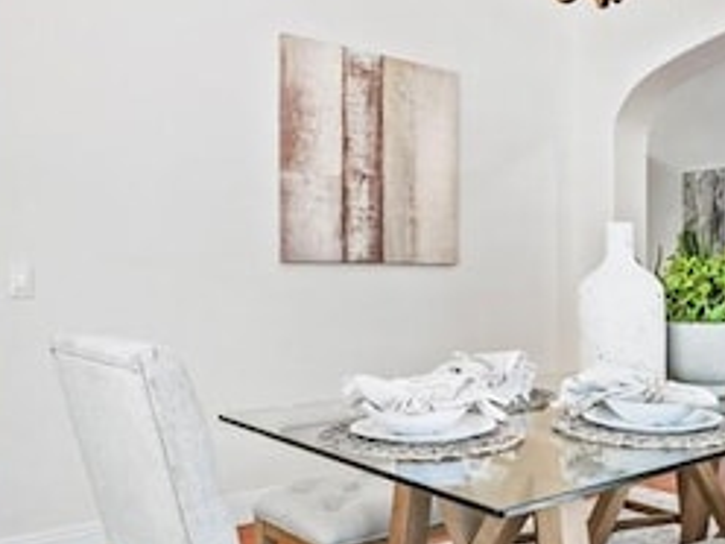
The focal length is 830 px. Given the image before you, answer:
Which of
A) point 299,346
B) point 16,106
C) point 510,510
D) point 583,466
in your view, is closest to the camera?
point 510,510

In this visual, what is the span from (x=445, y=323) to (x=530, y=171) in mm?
976

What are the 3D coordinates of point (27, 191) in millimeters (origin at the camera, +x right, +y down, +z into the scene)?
(-1110, -268, 3029)

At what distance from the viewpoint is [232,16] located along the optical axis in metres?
3.43

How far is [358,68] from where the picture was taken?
3.73 metres

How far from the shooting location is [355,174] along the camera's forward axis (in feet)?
12.2

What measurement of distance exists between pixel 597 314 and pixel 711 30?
2.62 m

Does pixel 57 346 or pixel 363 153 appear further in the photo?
pixel 363 153

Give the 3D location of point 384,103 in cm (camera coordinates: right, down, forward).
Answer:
(12, -76, 381)

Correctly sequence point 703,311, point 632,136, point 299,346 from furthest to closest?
1. point 632,136
2. point 299,346
3. point 703,311

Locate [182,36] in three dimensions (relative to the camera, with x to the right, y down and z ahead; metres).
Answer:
(-0.66, -0.89, 3.33)

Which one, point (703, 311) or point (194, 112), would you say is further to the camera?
point (194, 112)

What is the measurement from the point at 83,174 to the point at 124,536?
6.80ft

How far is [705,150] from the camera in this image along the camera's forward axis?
834 cm

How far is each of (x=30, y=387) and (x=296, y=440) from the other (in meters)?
1.75

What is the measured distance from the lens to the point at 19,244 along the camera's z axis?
119 inches

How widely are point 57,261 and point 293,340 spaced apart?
97 cm

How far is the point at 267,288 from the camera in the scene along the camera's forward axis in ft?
11.6

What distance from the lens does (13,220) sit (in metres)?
3.00

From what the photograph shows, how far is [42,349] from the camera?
3046mm

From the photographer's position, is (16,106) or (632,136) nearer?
(16,106)

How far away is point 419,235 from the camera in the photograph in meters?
3.93

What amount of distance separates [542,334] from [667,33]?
1.69 m
